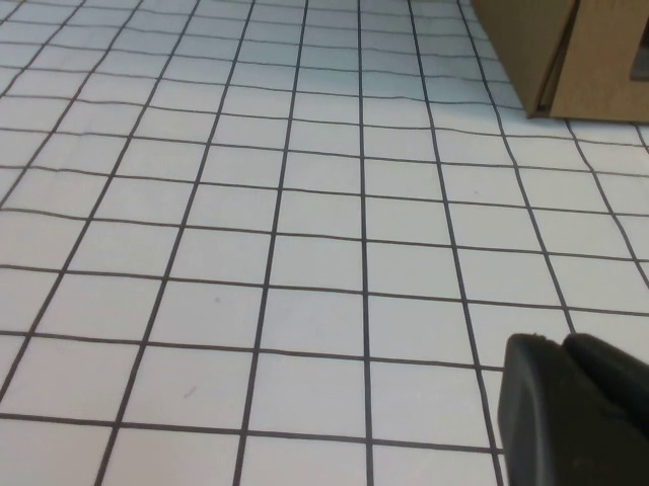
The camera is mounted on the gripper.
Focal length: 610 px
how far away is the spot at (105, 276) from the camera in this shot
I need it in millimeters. about 292 mm
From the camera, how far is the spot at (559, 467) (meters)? about 0.076 m
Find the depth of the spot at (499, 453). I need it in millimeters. about 238 mm
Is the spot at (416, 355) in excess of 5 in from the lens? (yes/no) yes
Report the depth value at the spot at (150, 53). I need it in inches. about 18.3 in
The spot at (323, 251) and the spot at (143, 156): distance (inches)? about 5.1 in
